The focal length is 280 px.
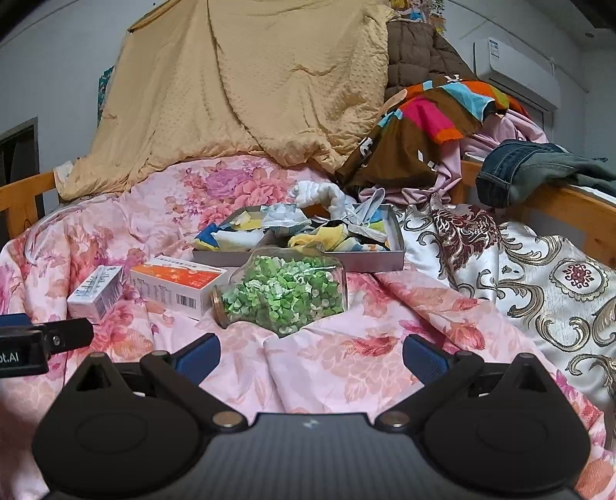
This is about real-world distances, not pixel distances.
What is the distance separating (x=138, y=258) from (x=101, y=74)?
126.6cm

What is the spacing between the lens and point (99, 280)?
328mm

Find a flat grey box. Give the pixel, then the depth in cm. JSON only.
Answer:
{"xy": [370, 259], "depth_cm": 40.3}

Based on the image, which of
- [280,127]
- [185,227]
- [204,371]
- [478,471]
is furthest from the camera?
[280,127]

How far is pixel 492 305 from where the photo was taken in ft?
0.852

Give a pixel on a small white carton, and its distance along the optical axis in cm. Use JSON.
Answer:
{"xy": [98, 292], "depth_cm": 30.0}

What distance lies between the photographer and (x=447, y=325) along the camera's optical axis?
260 millimetres

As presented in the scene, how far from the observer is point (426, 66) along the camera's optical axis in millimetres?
703

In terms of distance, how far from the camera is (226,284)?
34.5 cm

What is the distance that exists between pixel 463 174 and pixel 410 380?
514 millimetres

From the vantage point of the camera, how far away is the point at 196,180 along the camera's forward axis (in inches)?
28.90

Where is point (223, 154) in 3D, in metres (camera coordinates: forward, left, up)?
(0.796, 0.267, 0.342)

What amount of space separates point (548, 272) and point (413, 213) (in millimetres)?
317

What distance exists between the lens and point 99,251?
0.393 meters

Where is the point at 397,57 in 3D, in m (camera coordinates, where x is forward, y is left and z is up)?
(0.703, -0.274, 0.665)

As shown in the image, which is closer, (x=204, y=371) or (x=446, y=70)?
(x=204, y=371)

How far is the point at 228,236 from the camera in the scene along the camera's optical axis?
472mm

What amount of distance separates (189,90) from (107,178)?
44.2 cm

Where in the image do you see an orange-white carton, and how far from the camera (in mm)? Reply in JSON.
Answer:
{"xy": [179, 283], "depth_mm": 329}

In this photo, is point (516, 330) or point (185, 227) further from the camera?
point (185, 227)

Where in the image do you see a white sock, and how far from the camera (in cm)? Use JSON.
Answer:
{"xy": [327, 196], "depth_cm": 43.1}
